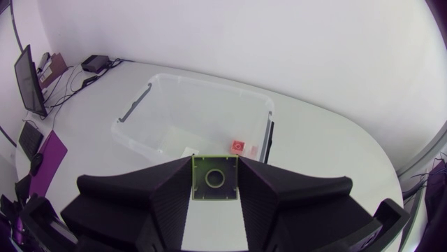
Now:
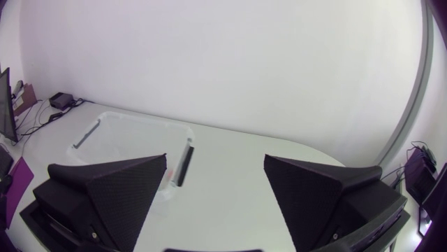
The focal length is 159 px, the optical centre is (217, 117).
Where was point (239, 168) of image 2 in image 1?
[301, 142]
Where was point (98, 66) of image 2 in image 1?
[138, 22]
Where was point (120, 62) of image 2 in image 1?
[167, 17]
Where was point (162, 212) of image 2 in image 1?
hidden
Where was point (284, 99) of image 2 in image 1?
[349, 75]
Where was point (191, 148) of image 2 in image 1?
[272, 123]
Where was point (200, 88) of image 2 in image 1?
[265, 49]
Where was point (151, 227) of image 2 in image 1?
[210, 206]
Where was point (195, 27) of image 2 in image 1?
out of view
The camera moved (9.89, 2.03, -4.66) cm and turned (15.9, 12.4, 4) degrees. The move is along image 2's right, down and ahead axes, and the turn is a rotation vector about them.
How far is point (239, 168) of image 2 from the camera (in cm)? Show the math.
Match in image 1: (301, 142)
Lens distortion: too large to triangulate
Depth by eye ≈ 49.8 cm
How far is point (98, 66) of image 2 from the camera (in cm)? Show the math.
Match in image 1: (138, 22)
Lens distortion: too large to triangulate
Depth by eye ≈ 59.9 cm
